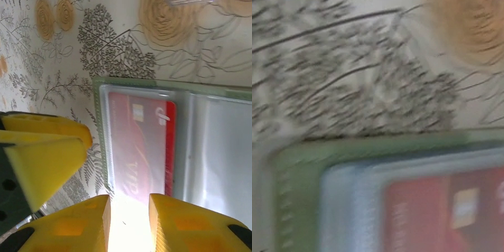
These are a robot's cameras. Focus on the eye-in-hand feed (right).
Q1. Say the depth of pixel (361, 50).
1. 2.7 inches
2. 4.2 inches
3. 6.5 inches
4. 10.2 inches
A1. 2

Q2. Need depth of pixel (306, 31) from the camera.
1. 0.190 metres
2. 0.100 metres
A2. 2

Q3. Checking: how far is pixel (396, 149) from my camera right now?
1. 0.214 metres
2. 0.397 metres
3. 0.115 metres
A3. 3

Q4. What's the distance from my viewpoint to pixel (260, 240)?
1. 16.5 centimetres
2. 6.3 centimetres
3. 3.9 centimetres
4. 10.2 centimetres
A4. 4

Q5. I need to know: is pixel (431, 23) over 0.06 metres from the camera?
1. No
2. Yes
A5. 2

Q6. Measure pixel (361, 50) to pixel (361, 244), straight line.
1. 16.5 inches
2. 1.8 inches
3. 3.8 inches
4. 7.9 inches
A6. 2

